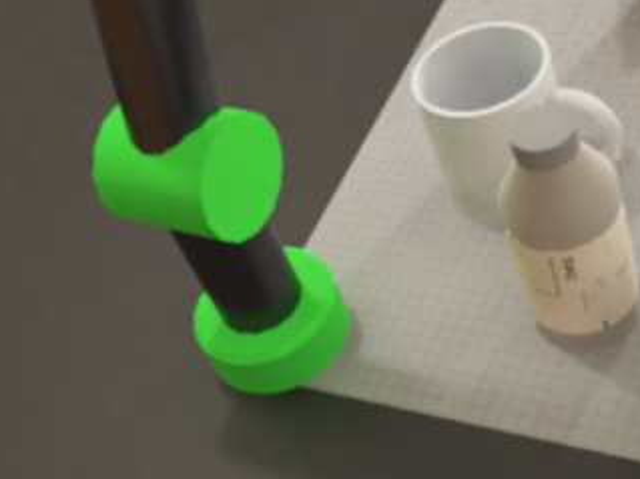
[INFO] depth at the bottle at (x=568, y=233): 56.5 centimeters.
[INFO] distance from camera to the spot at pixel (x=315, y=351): 65.8 centimeters.
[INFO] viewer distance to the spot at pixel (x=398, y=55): 83.9 centimeters.
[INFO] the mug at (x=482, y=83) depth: 71.8 centimeters.
